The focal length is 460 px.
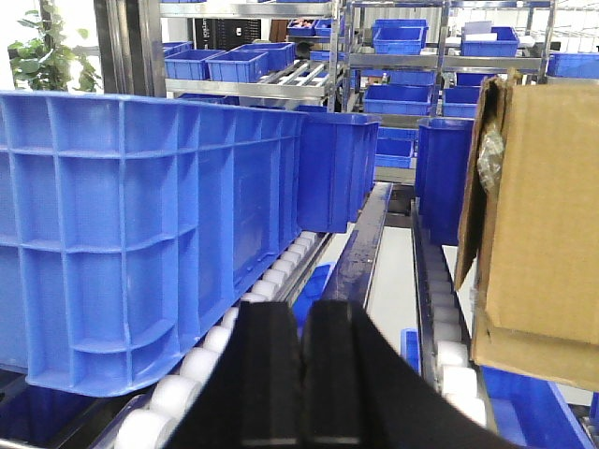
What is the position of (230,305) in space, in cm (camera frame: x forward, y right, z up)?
(38.1, -5.4, -8.1)

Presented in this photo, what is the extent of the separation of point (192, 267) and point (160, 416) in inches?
3.60

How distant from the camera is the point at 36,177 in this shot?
0.804 feet

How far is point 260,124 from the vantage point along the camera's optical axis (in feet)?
1.407

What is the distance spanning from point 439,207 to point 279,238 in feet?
0.777

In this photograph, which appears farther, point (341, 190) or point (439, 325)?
point (341, 190)

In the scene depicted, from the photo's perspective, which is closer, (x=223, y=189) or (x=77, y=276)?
(x=77, y=276)

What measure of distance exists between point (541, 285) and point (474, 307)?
4.9 cm

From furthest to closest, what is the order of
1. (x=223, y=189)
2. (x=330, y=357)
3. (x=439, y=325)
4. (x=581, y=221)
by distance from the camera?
(x=439, y=325)
(x=223, y=189)
(x=581, y=221)
(x=330, y=357)

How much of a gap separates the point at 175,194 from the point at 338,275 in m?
0.207

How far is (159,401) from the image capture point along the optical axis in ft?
0.927

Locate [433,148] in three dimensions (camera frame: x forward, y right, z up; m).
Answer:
(0.614, 0.181, 0.078)

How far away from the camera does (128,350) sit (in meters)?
0.259

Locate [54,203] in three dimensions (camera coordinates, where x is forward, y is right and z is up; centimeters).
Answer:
(24.7, -12.7, 0.2)

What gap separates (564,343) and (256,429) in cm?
30.1

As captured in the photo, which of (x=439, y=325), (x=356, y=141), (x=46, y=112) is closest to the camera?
(x=46, y=112)

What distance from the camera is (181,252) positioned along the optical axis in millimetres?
301

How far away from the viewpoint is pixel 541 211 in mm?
290

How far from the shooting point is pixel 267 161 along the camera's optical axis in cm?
47.5

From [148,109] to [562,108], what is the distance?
239 millimetres

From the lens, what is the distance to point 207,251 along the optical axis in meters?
0.348

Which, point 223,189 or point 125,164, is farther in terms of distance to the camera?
point 223,189

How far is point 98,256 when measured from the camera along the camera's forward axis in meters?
0.252
